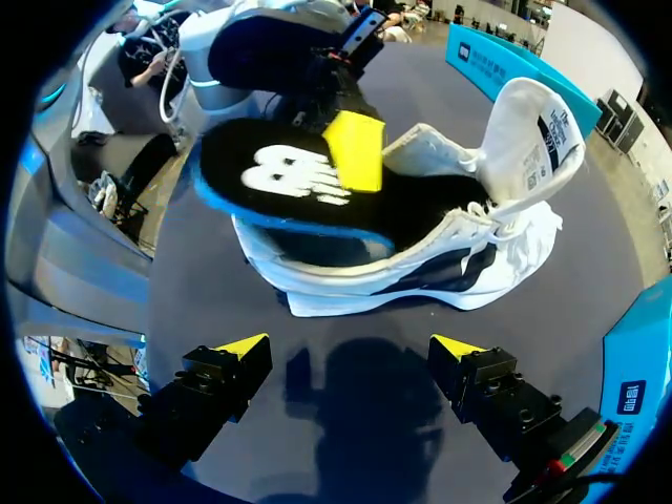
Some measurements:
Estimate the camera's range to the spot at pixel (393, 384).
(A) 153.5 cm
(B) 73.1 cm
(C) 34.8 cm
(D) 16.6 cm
D

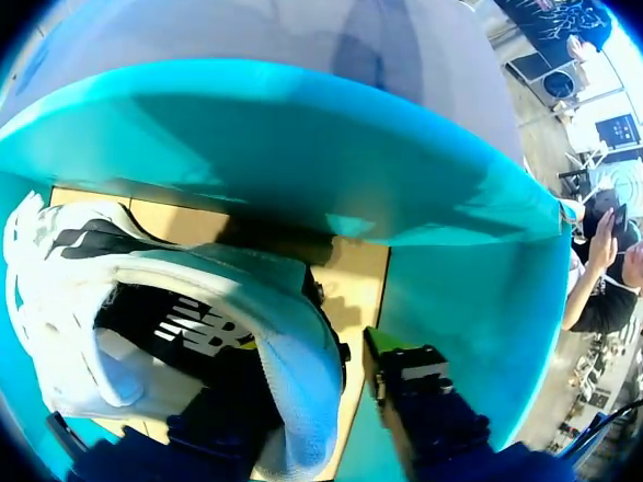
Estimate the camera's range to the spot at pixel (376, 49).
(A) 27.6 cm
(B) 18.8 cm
B

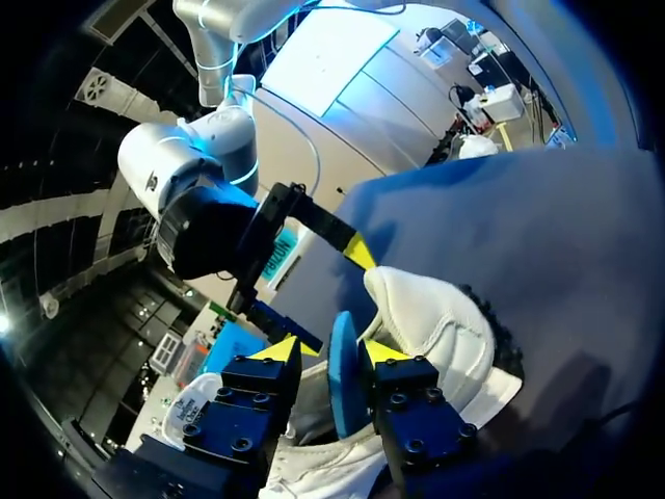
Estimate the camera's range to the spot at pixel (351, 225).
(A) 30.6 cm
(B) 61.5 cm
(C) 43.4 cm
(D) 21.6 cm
B

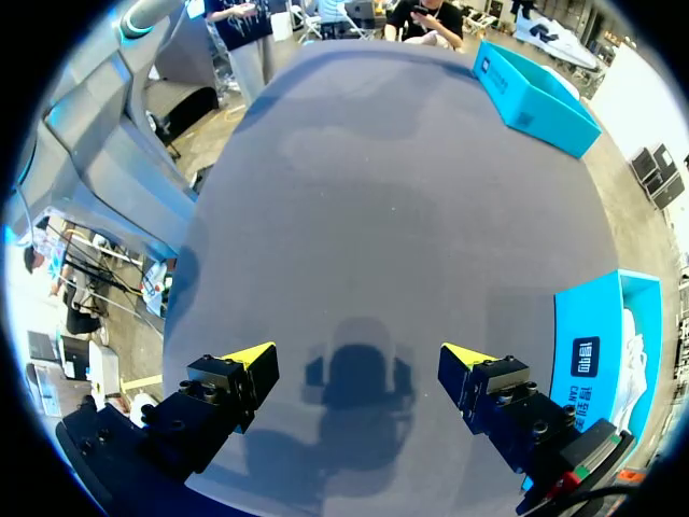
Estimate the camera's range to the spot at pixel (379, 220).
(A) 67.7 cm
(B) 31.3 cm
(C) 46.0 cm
B

